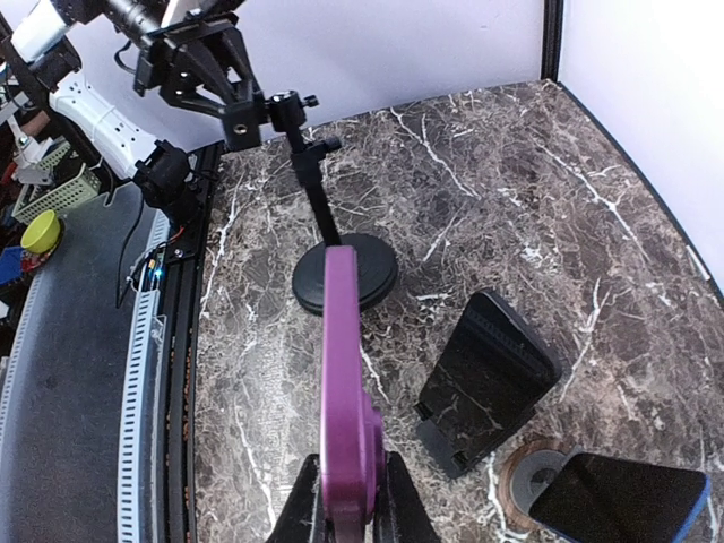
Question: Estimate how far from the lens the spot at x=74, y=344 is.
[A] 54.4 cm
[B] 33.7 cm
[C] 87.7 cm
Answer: A

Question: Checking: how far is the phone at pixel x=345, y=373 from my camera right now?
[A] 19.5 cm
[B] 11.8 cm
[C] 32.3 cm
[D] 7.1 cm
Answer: D

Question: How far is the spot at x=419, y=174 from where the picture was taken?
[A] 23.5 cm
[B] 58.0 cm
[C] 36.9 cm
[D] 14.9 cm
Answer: B

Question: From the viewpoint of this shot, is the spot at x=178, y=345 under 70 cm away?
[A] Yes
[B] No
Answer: A

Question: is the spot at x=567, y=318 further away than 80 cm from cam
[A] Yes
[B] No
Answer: B

